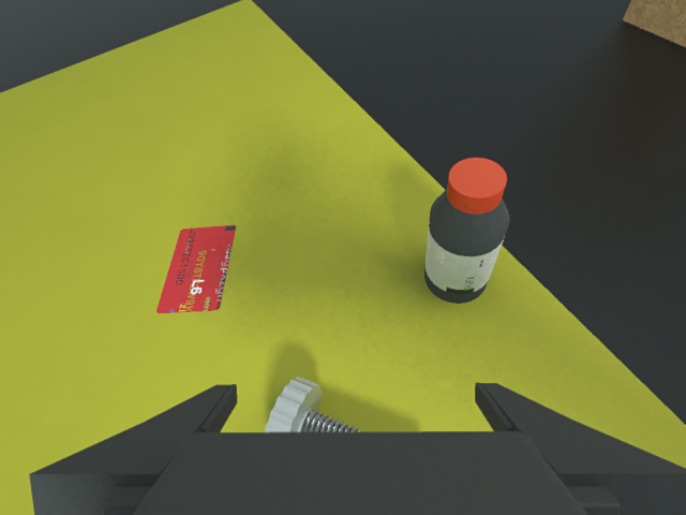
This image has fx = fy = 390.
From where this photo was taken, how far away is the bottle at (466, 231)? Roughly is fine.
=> About 22 cm
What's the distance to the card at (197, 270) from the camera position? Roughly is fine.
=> About 33 cm
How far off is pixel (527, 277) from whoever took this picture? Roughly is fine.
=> About 29 cm
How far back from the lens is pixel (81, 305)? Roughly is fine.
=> About 33 cm
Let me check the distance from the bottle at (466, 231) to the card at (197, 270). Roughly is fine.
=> About 23 cm
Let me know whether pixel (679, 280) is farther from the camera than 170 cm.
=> No
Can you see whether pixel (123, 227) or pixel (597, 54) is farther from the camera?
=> Pixel (597, 54)
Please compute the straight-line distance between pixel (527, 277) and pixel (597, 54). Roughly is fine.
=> About 196 cm
